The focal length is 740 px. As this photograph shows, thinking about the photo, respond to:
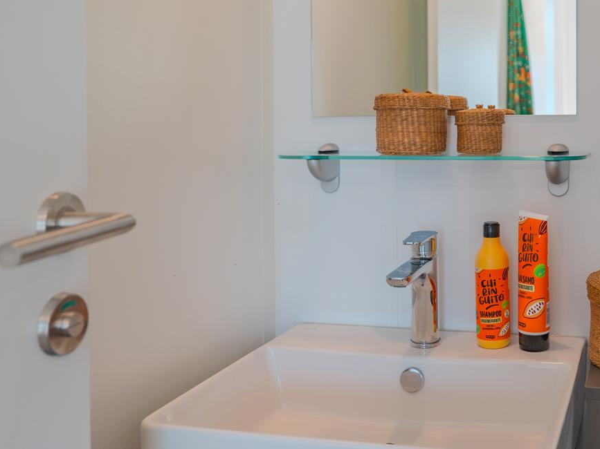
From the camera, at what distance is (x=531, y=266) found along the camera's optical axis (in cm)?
121

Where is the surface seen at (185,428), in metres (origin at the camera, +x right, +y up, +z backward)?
(-0.15, -0.26, -0.95)

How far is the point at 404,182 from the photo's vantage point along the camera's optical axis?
1.40 m

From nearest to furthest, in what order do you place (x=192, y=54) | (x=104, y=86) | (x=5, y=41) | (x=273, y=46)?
(x=5, y=41), (x=104, y=86), (x=192, y=54), (x=273, y=46)

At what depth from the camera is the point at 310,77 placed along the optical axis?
1.45 m

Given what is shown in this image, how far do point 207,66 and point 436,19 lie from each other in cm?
43

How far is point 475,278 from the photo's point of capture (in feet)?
4.15

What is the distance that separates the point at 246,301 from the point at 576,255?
612 mm

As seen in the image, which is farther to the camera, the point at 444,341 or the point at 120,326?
the point at 444,341

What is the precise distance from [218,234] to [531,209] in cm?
57

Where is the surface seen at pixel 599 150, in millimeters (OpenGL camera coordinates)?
(528, 130, -1281)

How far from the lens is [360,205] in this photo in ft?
4.71

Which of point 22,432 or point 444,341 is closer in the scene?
point 22,432

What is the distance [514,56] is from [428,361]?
22.1 inches

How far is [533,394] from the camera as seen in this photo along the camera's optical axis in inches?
45.7

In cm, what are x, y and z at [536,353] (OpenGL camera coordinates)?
(39, -22, -122)

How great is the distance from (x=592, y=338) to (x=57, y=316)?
2.86 feet

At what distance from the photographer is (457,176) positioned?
1.37m

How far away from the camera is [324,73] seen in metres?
1.44

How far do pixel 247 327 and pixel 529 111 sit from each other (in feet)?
2.15

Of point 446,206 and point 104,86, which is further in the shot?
point 446,206

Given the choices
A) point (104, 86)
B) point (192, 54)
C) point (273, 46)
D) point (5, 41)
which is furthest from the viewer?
point (273, 46)

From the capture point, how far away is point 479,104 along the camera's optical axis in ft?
4.33
